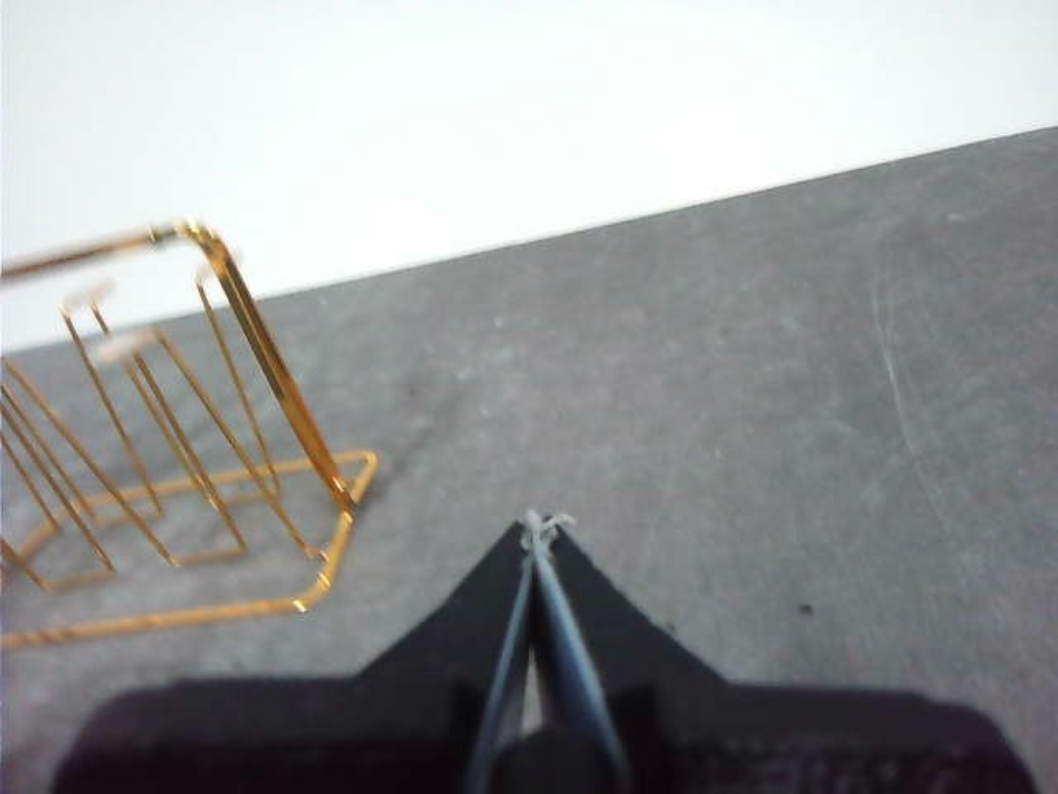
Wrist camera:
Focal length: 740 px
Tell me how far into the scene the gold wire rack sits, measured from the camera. 0.551 metres
